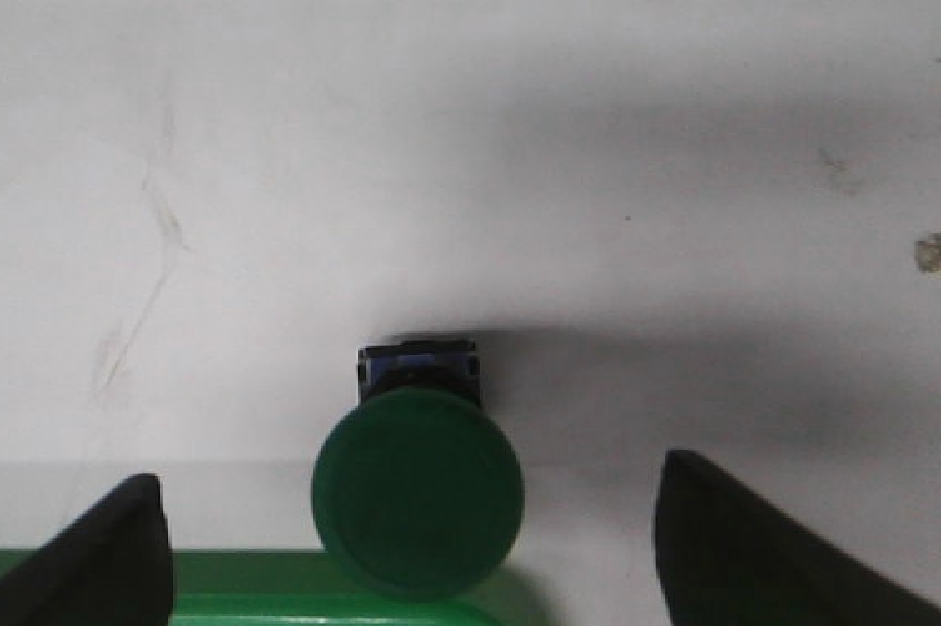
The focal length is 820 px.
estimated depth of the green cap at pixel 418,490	14.8cm
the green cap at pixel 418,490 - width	3.8cm
